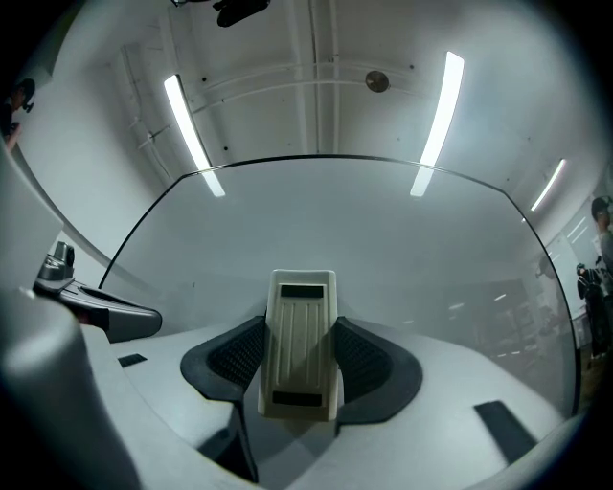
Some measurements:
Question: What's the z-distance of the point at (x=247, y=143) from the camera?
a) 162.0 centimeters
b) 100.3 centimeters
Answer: a)

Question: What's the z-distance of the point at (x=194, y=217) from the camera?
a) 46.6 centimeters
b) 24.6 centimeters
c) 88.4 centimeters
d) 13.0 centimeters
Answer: b)

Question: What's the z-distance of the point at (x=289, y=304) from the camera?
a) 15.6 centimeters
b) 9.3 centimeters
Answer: b)

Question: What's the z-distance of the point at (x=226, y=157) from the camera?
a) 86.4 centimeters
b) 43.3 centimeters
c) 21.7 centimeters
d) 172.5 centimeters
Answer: d)

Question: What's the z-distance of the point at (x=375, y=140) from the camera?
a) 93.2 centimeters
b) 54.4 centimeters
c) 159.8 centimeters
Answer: c)

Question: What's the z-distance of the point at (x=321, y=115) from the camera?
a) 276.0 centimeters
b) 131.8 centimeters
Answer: b)

